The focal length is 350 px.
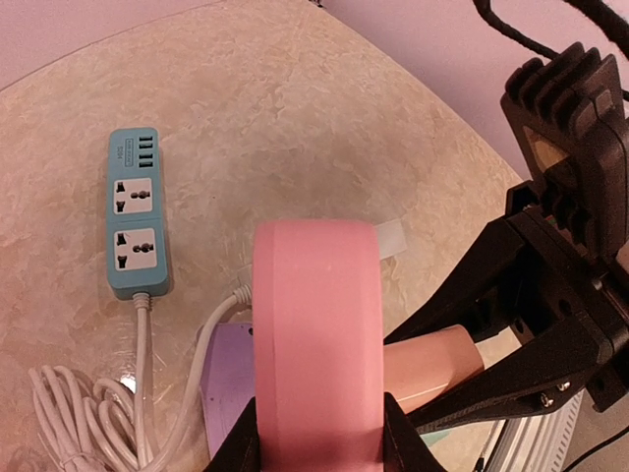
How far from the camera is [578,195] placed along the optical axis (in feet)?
0.225

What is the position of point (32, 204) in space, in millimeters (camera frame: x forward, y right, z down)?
(252, -268, -31)

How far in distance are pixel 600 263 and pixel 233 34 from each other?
1.743 feet

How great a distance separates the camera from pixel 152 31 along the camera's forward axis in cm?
40.5

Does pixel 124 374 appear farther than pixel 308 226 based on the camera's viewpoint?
Yes

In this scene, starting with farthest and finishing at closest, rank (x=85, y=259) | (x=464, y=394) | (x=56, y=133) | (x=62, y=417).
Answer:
(x=56, y=133), (x=85, y=259), (x=62, y=417), (x=464, y=394)

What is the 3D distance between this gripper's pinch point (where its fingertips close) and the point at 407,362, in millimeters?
34

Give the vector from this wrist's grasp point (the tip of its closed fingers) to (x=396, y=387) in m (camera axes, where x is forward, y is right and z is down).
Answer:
(0.011, 0.025, -0.001)

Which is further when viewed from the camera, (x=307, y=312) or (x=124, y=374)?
(x=124, y=374)

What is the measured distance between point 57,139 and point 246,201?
0.728 ft

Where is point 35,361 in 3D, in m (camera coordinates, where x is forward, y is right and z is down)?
(0.202, -0.224, 0.100)

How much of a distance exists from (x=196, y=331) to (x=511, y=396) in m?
0.238

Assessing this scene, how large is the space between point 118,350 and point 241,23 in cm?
50.0

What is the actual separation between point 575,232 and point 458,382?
6.4cm

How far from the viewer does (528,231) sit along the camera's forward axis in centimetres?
12.1

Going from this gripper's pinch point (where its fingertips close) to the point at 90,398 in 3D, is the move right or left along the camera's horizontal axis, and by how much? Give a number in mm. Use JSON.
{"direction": "left", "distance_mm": 158}

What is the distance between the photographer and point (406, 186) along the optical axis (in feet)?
1.417

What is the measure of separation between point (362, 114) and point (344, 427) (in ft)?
1.493

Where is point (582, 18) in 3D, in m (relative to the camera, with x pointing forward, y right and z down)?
(0.374, 0.444, -0.363)

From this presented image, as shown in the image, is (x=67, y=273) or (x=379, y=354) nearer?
(x=379, y=354)

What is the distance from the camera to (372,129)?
1.512 feet

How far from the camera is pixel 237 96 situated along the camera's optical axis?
399mm

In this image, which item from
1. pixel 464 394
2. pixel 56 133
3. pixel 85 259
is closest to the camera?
pixel 464 394

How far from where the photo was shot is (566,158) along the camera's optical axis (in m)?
0.062

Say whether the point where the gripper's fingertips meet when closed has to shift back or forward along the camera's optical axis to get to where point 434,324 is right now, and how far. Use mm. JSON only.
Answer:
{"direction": "forward", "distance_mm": 33}

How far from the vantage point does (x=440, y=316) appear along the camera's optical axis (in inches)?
4.93

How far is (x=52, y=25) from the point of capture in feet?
0.925
